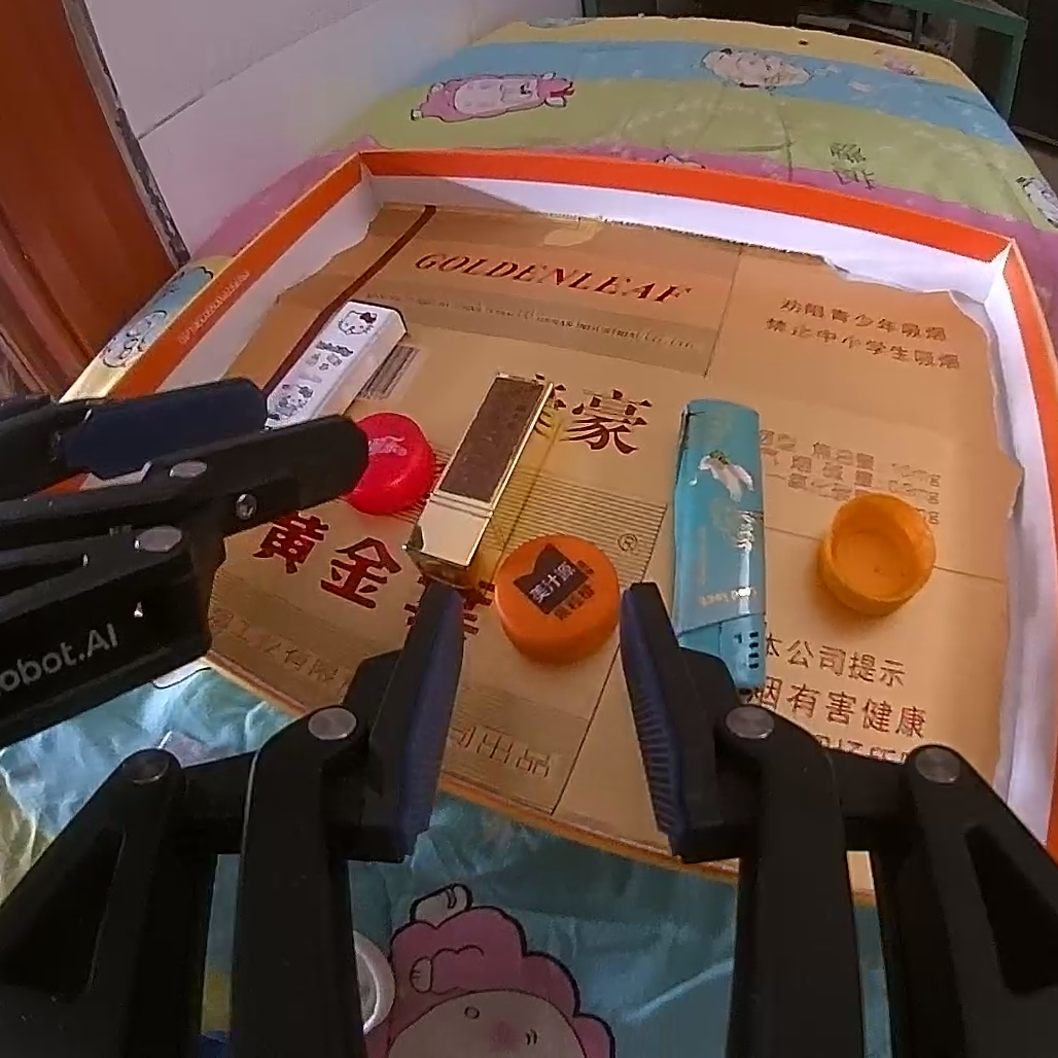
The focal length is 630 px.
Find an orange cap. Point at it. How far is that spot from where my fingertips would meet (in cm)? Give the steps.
Where the fingertips would meet: at (551, 613), depth: about 12.9 cm
Orange cap: at (555, 586), depth: about 14.4 cm
Forward = object depth - fingertip depth = 14.4 - 12.9 = 1.5 cm
Right of the fingertips: about 0.1 cm
Down from the fingertips: about -0.2 cm
Distance = sqrt(forward^2 + right^2 + down^2) = sqrt(1.5^2 + 0.1^2 + (-0.2)^2) = 1.5 cm
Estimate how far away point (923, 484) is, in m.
0.161
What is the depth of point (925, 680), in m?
0.128
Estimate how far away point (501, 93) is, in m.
0.409
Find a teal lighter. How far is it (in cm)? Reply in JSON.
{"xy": [720, 469], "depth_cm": 15.8}
